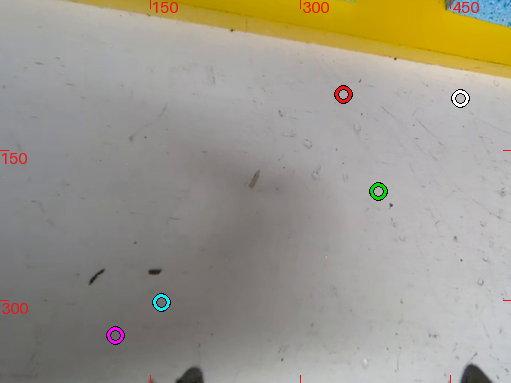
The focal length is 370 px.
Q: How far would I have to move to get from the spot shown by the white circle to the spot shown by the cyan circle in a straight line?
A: 17.7 centimetres
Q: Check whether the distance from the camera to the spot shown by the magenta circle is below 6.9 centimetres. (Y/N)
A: N
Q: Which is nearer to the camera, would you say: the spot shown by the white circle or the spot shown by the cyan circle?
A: The spot shown by the cyan circle
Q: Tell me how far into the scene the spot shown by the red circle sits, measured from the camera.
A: 18.1 centimetres
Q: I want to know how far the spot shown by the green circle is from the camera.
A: 17.7 centimetres
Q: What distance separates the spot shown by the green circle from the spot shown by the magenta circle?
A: 12.3 centimetres
